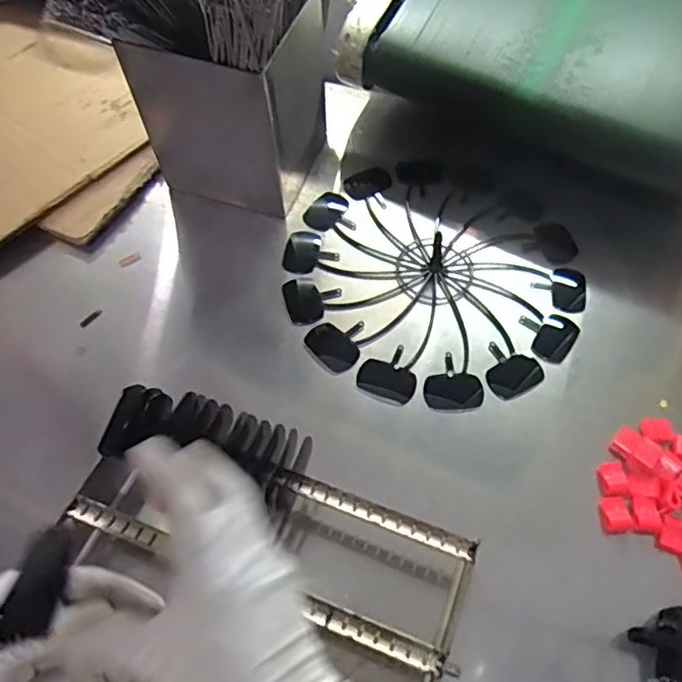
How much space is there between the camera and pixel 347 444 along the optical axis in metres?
0.593

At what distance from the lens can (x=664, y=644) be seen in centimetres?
45.4

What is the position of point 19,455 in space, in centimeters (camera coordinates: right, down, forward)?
(-31.1, 11.0, 62.2)

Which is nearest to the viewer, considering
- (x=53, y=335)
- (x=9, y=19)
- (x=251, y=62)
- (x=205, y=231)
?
(x=251, y=62)

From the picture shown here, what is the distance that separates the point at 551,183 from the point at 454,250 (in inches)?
5.70

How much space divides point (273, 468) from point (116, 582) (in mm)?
135

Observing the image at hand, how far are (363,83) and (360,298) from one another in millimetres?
277

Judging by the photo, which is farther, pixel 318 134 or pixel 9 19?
pixel 9 19

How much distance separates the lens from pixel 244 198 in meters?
0.717

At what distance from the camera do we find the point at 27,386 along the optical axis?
61.1 cm

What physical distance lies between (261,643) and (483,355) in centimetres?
37.7

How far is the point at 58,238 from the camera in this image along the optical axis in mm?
689

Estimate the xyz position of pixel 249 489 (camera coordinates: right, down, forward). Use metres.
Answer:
(-0.054, 0.088, 0.374)

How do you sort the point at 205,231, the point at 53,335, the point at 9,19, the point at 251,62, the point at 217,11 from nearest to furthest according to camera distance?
the point at 217,11
the point at 251,62
the point at 53,335
the point at 205,231
the point at 9,19

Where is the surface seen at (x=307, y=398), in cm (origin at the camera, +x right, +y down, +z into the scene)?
(-3.2, 5.6, 60.4)

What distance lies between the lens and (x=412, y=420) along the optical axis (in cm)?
58.8

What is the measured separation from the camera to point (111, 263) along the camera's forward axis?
0.673 meters

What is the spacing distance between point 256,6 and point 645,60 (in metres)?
0.450

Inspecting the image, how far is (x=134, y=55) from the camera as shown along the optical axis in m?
0.564

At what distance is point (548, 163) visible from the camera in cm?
67.9

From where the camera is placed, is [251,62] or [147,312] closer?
[251,62]

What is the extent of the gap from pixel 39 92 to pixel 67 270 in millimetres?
276

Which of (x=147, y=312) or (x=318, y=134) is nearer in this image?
(x=147, y=312)
